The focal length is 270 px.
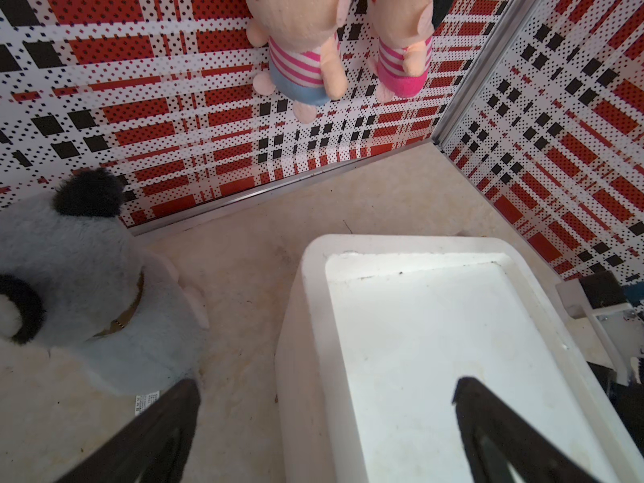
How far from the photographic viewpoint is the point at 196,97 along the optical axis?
365mm

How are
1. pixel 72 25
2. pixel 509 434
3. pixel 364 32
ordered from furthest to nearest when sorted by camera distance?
pixel 364 32, pixel 72 25, pixel 509 434

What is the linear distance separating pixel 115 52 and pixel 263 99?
18.7 cm

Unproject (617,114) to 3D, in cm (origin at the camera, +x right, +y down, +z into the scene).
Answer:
(52.8, -21.2, 47.1)

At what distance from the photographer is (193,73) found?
337mm

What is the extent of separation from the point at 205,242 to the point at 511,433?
0.45 meters

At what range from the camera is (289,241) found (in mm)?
486

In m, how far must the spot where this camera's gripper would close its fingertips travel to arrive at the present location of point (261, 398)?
0.31

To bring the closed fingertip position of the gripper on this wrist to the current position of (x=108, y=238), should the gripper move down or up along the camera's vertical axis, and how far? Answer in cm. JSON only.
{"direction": "up", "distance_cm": 5.2}

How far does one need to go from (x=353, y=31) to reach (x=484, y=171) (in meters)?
0.50

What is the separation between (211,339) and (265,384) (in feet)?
0.31

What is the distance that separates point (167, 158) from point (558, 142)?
74.7 centimetres

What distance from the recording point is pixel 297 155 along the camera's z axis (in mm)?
576

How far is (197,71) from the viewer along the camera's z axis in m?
0.34

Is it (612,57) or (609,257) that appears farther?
(609,257)

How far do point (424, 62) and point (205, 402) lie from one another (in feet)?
1.63

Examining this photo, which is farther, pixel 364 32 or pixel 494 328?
pixel 364 32

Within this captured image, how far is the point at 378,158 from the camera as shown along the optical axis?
2.167ft

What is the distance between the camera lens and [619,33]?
0.44m

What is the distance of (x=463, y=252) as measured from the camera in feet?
0.71

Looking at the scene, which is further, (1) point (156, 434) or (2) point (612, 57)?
(2) point (612, 57)

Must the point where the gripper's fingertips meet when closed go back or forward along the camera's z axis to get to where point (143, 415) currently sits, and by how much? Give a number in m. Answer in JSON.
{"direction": "back", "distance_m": 0.021}

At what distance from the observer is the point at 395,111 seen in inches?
24.27

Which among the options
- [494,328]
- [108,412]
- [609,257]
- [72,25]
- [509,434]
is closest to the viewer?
[509,434]

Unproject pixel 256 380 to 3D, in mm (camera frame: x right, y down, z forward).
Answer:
(-87, 175, 367)

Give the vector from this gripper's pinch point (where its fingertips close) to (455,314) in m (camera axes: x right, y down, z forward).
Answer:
(0.100, 0.002, 0.109)

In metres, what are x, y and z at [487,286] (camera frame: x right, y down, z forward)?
(0.141, 0.036, 0.230)
